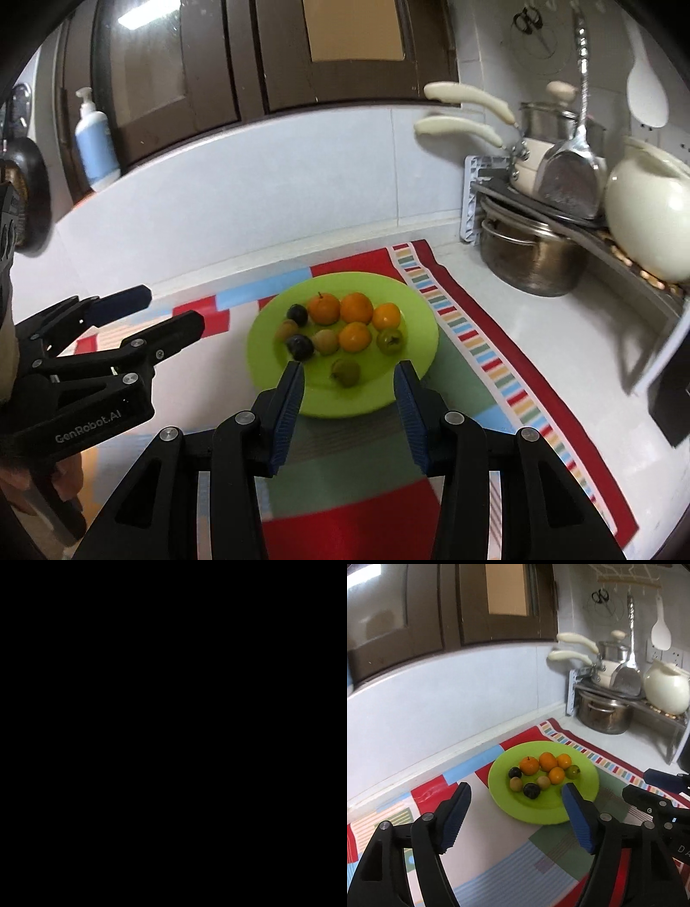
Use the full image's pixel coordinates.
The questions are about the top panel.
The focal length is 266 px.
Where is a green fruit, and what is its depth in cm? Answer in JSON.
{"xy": [346, 371], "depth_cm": 24.8}
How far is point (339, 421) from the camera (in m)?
0.230
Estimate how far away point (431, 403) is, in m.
0.084
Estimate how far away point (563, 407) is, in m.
0.191
